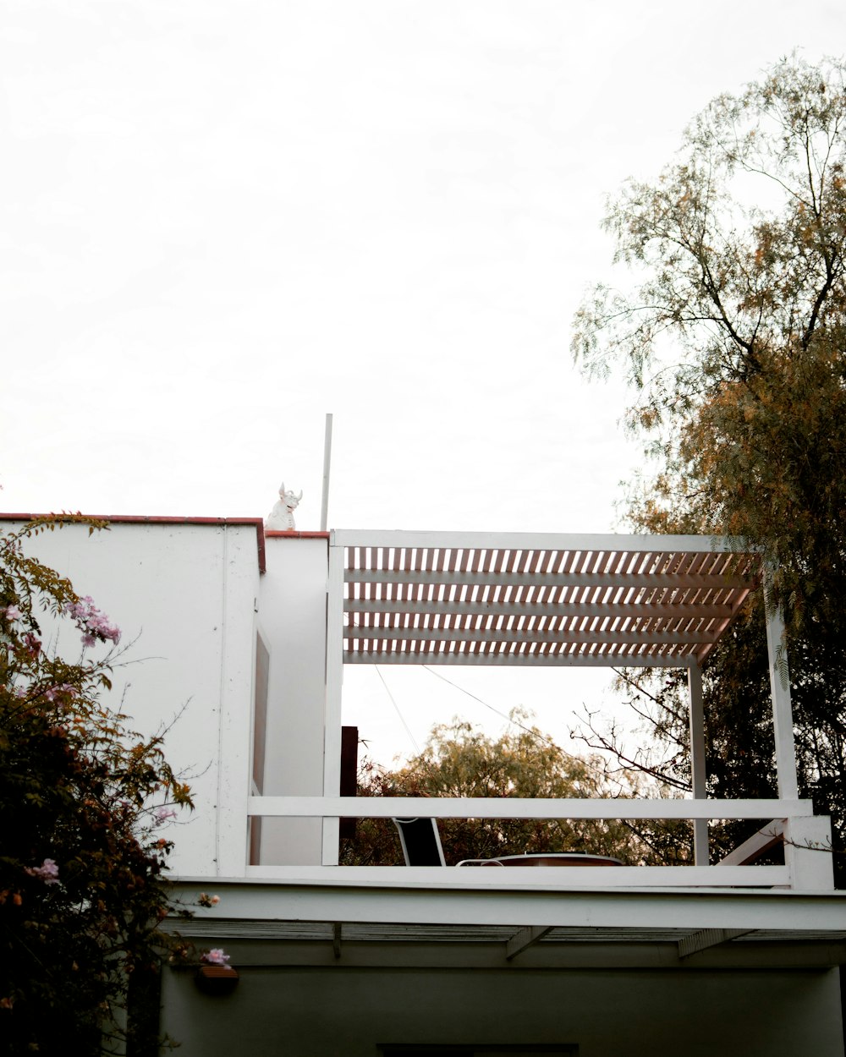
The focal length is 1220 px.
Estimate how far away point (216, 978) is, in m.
8.27
